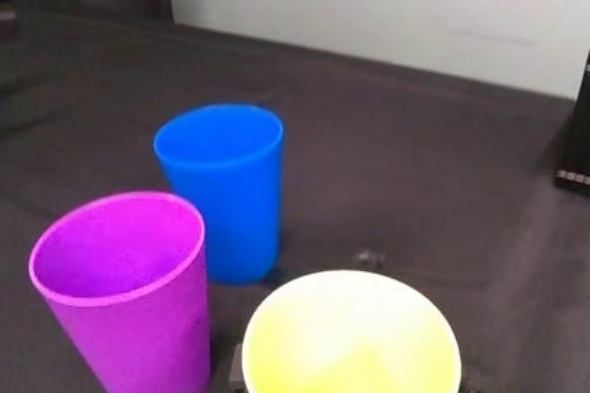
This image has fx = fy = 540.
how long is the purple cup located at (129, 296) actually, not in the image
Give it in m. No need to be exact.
0.09
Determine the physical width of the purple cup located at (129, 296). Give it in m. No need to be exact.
0.06
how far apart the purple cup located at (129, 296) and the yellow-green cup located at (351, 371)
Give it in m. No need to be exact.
0.08
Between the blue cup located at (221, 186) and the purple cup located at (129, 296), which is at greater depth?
blue cup
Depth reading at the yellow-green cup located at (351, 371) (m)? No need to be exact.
0.18
